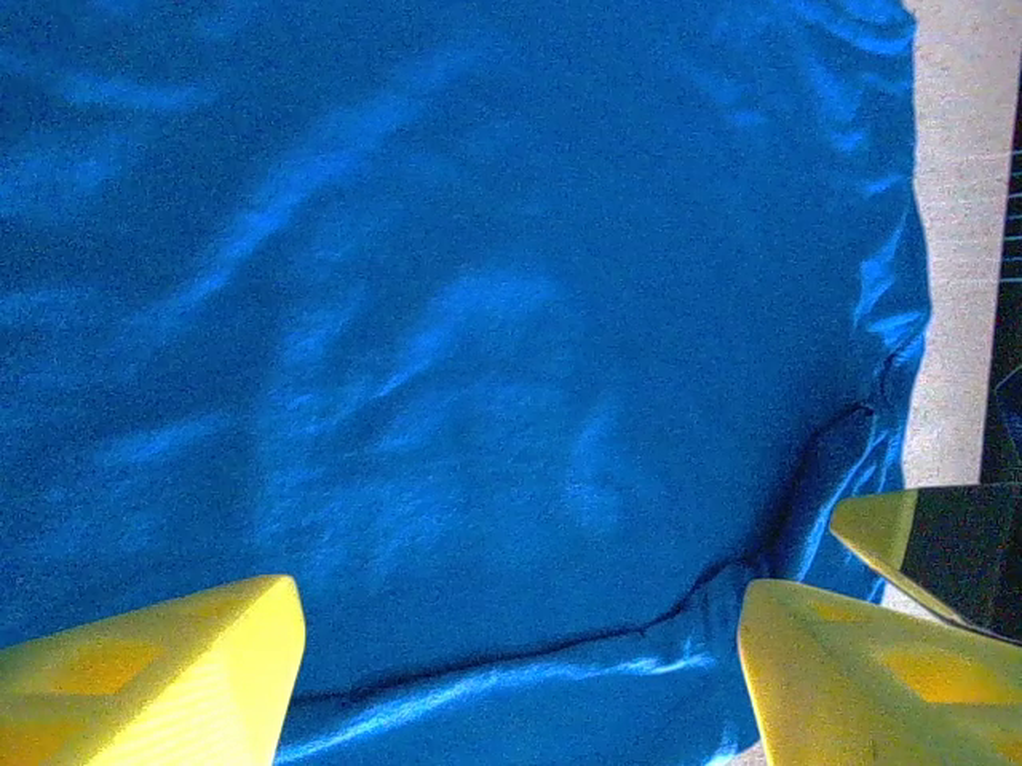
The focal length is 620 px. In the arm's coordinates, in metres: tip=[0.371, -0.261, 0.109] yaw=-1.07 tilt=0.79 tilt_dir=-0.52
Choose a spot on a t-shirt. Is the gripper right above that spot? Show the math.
T-shirt: pixel (478, 319)
Where the gripper would land: (290, 483)
Gap right in the image ≈ 0.062 m
Gap up in the image ≈ 0.044 m
Image right, in the arm's axes = (cos(yaw), sin(yaw)) = (cos(-1.07), sin(-1.07)) = (0.480, -0.877)
Image up, in the arm's axes = (-sin(yaw), cos(yaw)) = (0.877, 0.480)
Move = gap right · image right + gap up · image up = 0.062 · (0.480, -0.877) + 0.044 · (0.877, 0.480) = (0.068, -0.033) m
New position = tip + move = (0.371, -0.261) + (0.068, -0.033) = (0.439, -0.294) m
Distance to move = √(0.068² + (-0.033)²) = 0.076 m
Lined up (within 0.02 m)? 0.076 ≥ 0.02, so no
